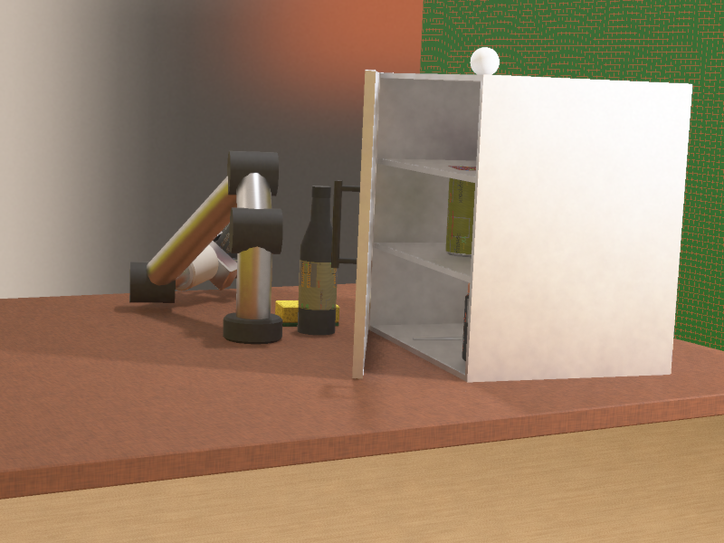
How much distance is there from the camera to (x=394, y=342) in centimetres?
209.7

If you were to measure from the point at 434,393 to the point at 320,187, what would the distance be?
0.481 metres

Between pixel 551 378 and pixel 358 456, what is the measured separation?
42.6cm

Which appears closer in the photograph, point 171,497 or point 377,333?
point 377,333

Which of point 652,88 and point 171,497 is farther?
point 171,497

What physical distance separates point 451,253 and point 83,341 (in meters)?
0.560

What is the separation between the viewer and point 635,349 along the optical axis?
192.3 cm

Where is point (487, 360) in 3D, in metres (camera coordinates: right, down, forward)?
(0.170, 0.121, 1.846)

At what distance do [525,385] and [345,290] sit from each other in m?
0.823

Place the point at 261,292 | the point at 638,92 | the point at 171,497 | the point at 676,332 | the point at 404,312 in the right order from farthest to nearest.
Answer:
the point at 676,332
the point at 171,497
the point at 404,312
the point at 261,292
the point at 638,92

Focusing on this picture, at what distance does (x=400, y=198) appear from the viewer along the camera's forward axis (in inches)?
85.98

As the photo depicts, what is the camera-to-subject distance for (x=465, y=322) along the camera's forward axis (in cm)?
191.7

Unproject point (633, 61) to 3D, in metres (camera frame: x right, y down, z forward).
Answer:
(1.239, -0.958, 6.239)

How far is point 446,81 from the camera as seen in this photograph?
218.2 cm

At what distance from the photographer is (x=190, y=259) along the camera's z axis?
7.298 feet

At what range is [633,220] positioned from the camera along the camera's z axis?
74.48 inches

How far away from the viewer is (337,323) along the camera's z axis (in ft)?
7.284
